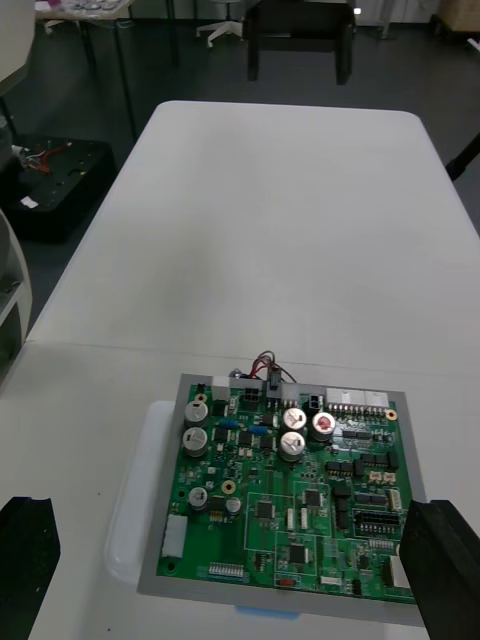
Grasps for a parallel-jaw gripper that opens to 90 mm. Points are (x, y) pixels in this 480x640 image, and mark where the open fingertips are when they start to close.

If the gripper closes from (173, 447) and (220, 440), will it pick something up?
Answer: Yes

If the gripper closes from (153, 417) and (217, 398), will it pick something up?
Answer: No

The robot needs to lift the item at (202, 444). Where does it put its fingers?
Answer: [[171, 458], [221, 434]]

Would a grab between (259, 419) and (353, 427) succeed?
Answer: Yes

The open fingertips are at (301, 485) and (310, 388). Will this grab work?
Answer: No

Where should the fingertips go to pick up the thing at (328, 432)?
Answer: [[267, 444], [342, 432]]

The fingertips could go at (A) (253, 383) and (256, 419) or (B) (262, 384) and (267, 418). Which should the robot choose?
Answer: A

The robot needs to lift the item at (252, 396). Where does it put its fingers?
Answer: [[251, 371], [251, 433]]

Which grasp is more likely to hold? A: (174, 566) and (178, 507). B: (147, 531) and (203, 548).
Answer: B

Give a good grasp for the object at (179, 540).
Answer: [[150, 530], [202, 540]]

